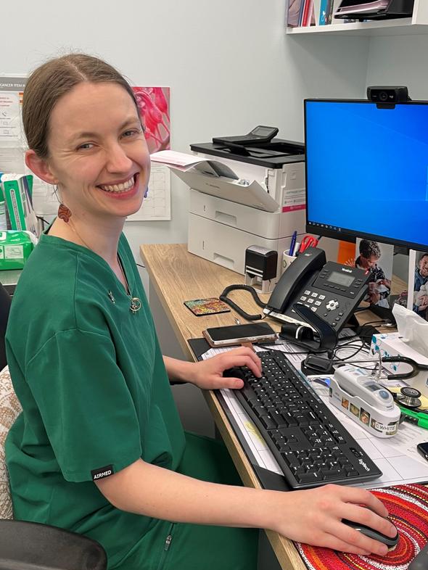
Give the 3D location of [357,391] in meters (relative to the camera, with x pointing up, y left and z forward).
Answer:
(-0.19, -0.25, 0.97)

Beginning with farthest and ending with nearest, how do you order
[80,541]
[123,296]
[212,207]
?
[212,207] > [123,296] > [80,541]

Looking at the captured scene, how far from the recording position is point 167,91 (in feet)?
6.92

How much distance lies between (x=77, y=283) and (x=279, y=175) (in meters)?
0.94

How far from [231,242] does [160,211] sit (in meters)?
0.53

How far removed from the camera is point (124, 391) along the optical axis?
0.80m

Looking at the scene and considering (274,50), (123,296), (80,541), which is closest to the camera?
(80,541)

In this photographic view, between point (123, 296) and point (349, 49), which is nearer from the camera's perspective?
point (123, 296)

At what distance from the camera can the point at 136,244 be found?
2247mm

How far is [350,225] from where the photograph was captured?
1.49 metres

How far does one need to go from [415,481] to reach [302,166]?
3.41 feet

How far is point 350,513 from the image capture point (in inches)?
27.3

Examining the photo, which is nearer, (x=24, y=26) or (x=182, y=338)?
(x=182, y=338)

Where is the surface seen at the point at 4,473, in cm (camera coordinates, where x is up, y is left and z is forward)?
(-31, 35, 91)

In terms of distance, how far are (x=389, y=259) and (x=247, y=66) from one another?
1065mm

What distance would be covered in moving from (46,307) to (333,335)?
2.26 feet

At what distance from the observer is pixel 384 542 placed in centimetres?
68

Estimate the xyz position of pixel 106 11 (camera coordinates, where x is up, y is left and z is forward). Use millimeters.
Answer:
(928, 367, 1971)

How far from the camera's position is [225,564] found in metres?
0.91

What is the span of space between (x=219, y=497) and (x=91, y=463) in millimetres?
188

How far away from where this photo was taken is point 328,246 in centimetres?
178

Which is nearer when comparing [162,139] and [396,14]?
[396,14]

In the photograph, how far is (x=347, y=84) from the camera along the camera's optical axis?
231 cm
